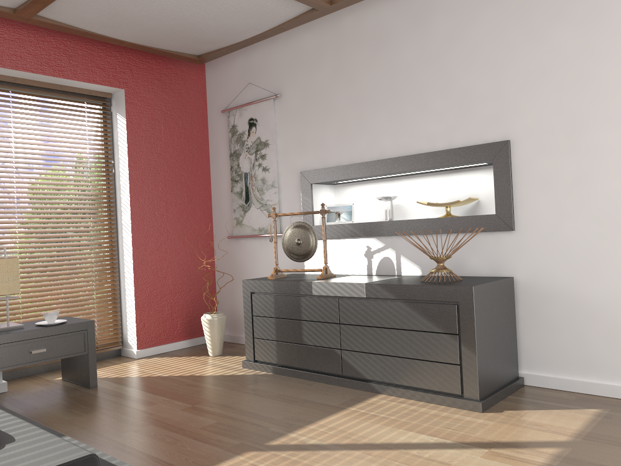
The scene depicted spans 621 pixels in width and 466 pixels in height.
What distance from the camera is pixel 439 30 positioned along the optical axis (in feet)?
11.0

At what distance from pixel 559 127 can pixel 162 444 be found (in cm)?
252

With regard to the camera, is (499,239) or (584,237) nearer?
(584,237)

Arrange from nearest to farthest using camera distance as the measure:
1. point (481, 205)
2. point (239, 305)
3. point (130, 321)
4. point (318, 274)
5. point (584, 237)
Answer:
point (584, 237), point (481, 205), point (318, 274), point (130, 321), point (239, 305)

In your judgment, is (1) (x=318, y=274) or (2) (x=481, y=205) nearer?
(2) (x=481, y=205)

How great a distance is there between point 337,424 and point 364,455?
1.25 feet

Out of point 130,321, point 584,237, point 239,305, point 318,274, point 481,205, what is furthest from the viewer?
point 239,305

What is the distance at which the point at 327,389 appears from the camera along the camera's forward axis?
3174mm

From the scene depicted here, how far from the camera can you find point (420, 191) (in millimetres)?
3773

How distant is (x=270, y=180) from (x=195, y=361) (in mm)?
1495

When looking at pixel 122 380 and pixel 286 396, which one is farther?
pixel 122 380

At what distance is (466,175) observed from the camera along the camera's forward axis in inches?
140

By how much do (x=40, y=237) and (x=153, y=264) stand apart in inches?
33.8

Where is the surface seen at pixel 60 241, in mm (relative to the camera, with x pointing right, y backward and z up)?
(-1840, -4059, -64)

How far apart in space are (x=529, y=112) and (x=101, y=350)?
3451 mm

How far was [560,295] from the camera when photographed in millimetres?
2943

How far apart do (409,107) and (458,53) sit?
44cm

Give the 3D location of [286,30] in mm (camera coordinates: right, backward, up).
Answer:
(-171, -3946, 1448)

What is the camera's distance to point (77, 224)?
4185 mm

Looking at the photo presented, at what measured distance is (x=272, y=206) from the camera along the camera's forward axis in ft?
14.3

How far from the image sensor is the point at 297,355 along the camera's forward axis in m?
3.48

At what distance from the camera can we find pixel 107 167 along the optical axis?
172 inches

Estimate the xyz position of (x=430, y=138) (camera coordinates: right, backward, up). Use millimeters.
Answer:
(750, -3431, 589)
